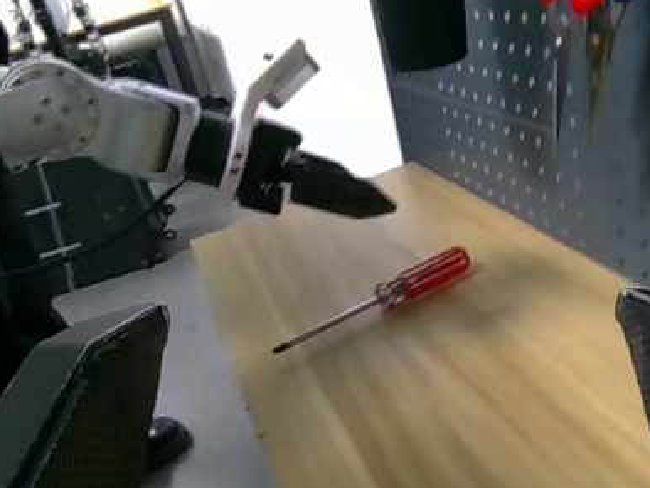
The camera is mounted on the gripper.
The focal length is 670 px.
<question>Along the viewing direction, how far away is pixel (514, 450)? Round it. Don't use digits.</question>
<answer>Thirty-six centimetres</answer>
<question>Is pixel (302, 372) at less than 100 centimetres from the camera? (Y/N)</question>
<answer>Y</answer>
<question>Between pixel (492, 194) and pixel (425, 340), which is further from where the shot was taken?</question>
<answer>Pixel (492, 194)</answer>
<question>Tell me the distance between the camera and pixel (487, 214). Round it. Don't use digits.</question>
<answer>Sixty-four centimetres</answer>
<question>For this image, is pixel (47, 93) less than 68 centimetres away from the camera? (Y/N)</question>
<answer>Y</answer>
